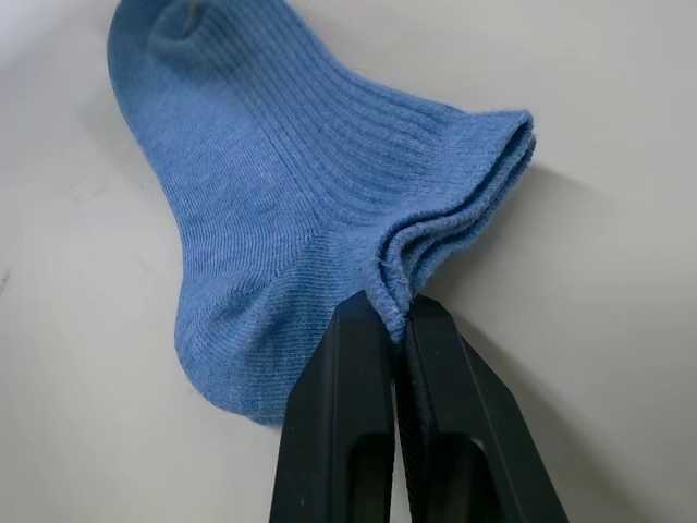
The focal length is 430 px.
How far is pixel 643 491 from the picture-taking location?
0.079 m

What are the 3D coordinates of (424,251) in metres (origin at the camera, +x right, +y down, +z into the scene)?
(0.017, -0.002, 0.094)

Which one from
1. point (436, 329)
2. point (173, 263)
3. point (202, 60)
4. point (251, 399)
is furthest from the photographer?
point (202, 60)

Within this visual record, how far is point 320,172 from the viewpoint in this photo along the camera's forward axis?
0.128m

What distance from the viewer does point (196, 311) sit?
10.7 cm

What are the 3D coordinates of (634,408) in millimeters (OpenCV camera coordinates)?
(58, 30, 84)

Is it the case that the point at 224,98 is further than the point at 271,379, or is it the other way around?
the point at 224,98

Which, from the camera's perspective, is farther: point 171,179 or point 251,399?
point 171,179

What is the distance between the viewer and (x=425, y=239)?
91mm

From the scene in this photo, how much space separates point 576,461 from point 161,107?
180mm

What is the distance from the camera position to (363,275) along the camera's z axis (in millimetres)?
90

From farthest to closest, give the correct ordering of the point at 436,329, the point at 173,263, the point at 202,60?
the point at 202,60, the point at 173,263, the point at 436,329

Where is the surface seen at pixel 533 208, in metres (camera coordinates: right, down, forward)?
(0.045, -0.012, 0.102)

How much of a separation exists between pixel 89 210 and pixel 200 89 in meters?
0.066

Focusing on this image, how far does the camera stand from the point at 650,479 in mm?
79

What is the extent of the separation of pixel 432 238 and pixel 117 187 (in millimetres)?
138

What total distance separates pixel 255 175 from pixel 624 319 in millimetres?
108

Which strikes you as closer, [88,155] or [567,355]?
[567,355]

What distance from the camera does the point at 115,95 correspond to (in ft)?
0.598

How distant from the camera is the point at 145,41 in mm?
185

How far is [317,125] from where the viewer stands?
0.136 m

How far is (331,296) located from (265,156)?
0.197 ft

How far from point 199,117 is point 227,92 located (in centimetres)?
1.4
